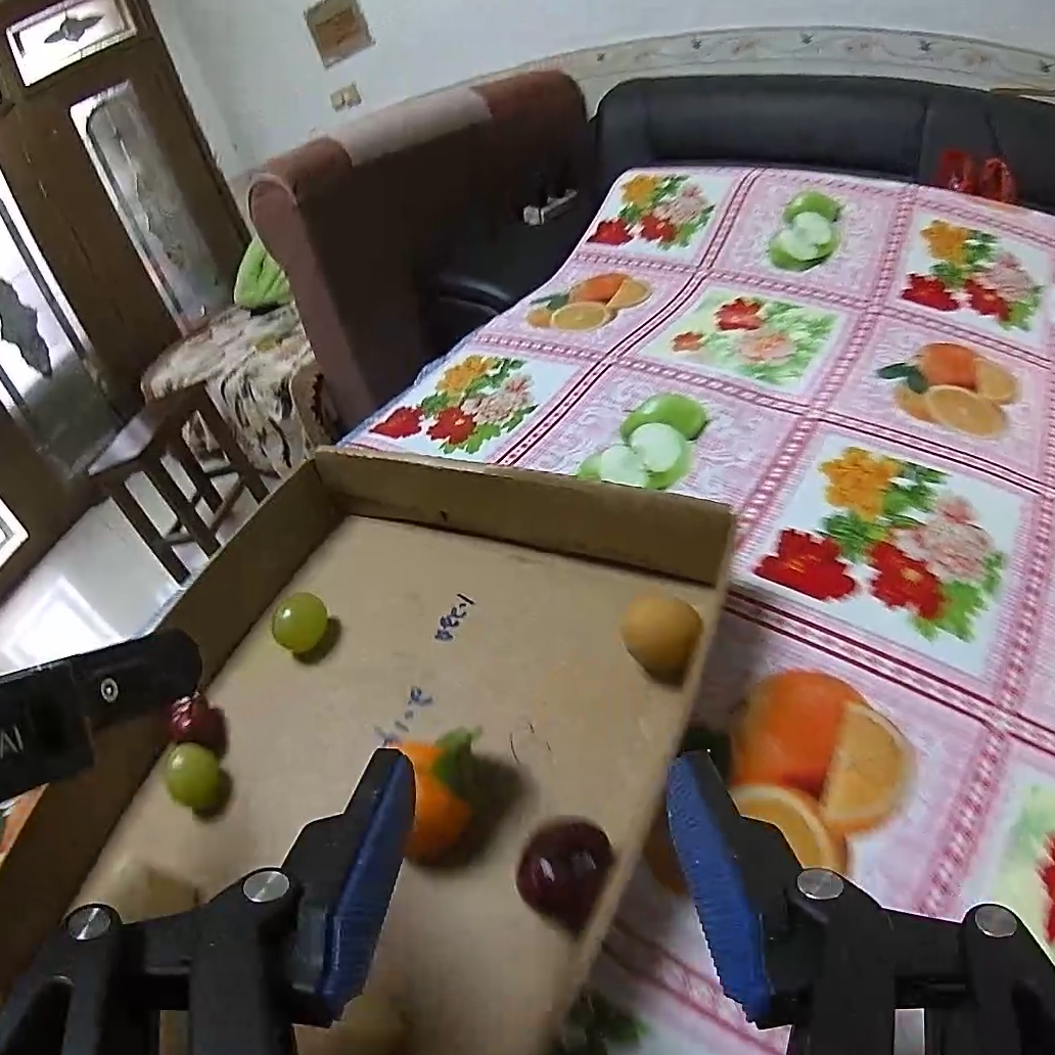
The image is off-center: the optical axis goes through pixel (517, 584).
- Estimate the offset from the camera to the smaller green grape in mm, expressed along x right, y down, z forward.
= -127, 64, 201
